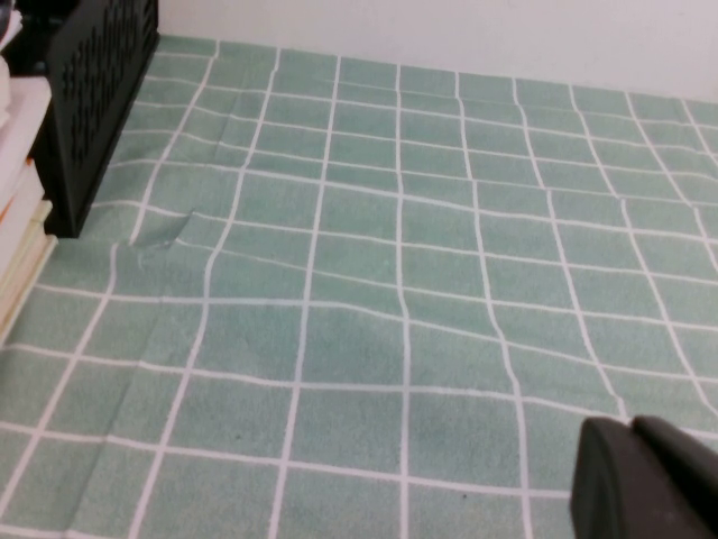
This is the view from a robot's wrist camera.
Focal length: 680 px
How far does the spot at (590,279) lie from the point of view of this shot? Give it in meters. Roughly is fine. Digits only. 0.36
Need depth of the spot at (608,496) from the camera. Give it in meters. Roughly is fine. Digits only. 0.09
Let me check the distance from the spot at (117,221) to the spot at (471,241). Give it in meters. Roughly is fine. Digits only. 0.18
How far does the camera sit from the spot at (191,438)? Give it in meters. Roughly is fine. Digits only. 0.25
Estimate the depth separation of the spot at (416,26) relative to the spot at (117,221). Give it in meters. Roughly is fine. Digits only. 0.16
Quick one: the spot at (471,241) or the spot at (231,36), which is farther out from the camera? spot at (231,36)
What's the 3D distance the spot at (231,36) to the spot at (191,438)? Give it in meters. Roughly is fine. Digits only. 0.34
